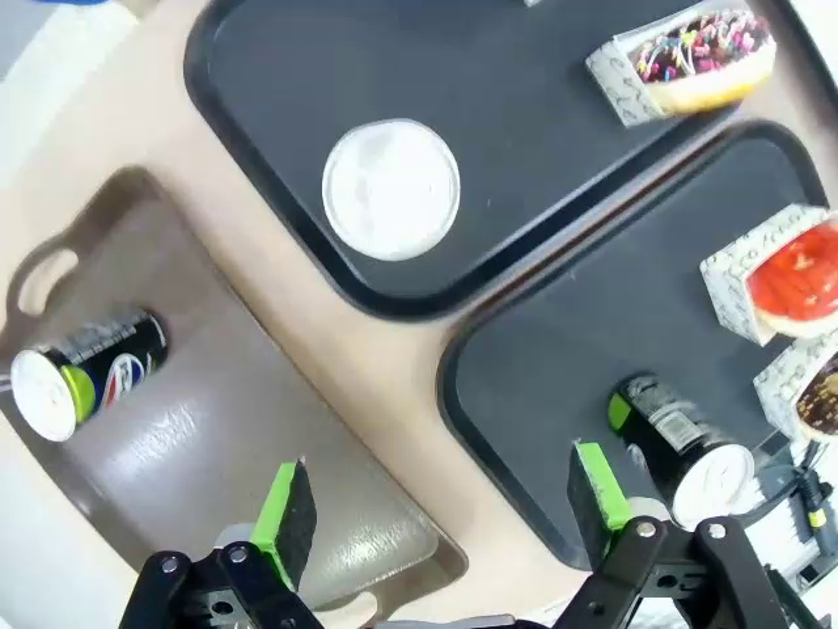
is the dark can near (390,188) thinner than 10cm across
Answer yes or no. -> yes
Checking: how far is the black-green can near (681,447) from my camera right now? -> Around 21.9cm.
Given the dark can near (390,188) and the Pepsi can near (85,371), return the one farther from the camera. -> The farther one is the dark can.
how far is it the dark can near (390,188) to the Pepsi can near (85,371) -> 20.7cm or so.
